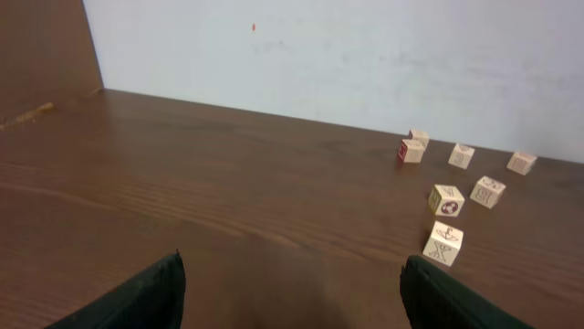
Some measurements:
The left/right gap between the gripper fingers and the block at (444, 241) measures 0.16 m right.
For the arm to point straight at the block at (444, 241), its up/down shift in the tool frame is 0.13 m down.
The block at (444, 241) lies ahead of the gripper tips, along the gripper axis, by 0.17 m.
